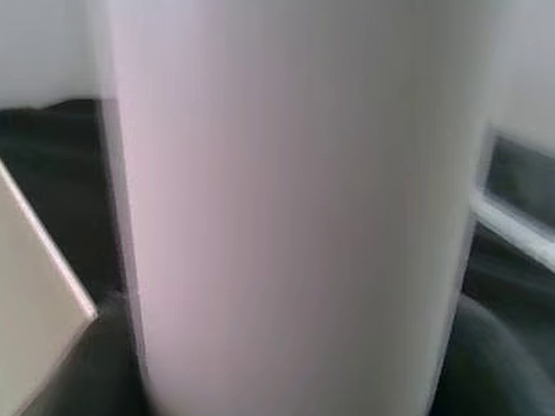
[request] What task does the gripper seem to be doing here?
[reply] It seems to be reaching for or holding a large, smooth object, though the view is too close and blurry to be sure.
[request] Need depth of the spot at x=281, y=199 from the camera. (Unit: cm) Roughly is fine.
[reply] 5
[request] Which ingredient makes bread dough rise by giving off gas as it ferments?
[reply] Yeast
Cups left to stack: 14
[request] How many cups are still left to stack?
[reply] There are 14 cups left to stack.
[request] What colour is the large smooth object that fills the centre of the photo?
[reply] Pale greyish white
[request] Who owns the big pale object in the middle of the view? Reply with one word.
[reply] Unknown
